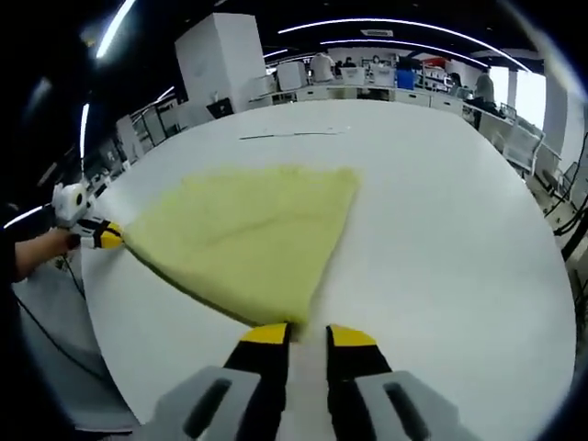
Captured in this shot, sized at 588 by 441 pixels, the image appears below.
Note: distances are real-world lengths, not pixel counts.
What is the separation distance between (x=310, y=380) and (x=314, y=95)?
249.2 centimetres

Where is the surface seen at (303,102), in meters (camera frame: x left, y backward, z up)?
(0.002, -0.848, 0.695)

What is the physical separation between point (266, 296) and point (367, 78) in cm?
251.6

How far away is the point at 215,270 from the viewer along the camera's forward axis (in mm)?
154

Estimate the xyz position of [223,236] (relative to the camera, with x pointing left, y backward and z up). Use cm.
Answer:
(8.1, -18.3, -0.3)

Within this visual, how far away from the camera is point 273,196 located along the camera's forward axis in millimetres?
225

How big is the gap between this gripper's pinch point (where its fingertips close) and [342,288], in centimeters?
2.6

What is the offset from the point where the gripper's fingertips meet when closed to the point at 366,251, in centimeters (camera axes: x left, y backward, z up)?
(-4.2, -3.3, 4.0)

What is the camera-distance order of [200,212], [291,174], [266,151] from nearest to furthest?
[200,212], [291,174], [266,151]

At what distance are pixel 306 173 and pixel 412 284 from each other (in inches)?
7.90

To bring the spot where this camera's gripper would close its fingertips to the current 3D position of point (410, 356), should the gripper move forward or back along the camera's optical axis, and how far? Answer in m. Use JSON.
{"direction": "back", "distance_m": 0.034}

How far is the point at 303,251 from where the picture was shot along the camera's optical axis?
155mm

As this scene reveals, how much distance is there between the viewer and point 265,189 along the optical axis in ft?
0.81

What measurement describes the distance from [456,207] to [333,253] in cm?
16.5

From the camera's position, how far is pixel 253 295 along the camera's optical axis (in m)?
0.13

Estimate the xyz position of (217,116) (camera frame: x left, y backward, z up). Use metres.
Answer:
(1.226, -2.156, 1.666)

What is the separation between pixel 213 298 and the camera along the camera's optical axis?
0.14m

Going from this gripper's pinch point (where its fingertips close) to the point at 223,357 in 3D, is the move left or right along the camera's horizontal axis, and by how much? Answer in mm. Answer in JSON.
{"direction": "left", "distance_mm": 71}

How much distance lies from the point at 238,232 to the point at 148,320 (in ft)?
0.46

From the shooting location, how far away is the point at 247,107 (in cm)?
240.9

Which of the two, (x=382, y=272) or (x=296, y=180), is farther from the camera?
(x=296, y=180)

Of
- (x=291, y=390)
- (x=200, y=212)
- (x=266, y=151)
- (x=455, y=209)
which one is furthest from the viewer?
(x=266, y=151)

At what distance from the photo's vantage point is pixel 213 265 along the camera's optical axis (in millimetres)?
158

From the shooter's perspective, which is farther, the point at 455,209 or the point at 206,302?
the point at 455,209

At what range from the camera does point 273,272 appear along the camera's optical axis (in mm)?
144

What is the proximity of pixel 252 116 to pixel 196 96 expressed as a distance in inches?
106.13
